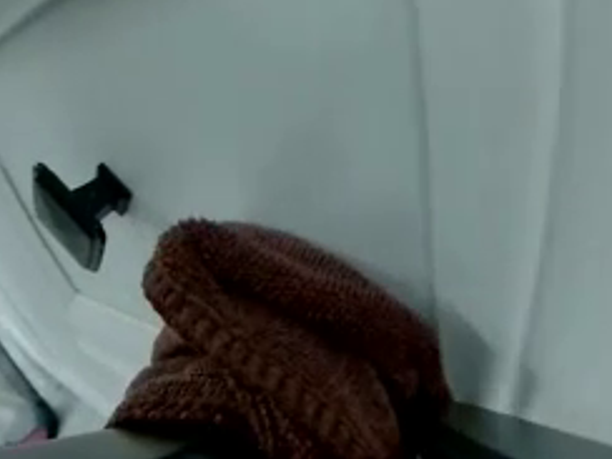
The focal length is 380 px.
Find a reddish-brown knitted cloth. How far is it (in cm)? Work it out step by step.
Pixel: (282, 349)
Edges: (259, 446), (326, 254)
Span in pixels = sqrt((326 - 259)^2 + (446 - 254)^2) = 203 px
Actual span ≈ 3.8 cm
Depth = focal length * actual span / span in pixels = 380 * 3.8 / 203 = 7.1 cm
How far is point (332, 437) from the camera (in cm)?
6.1
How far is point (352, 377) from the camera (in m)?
0.07
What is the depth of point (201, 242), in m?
0.07
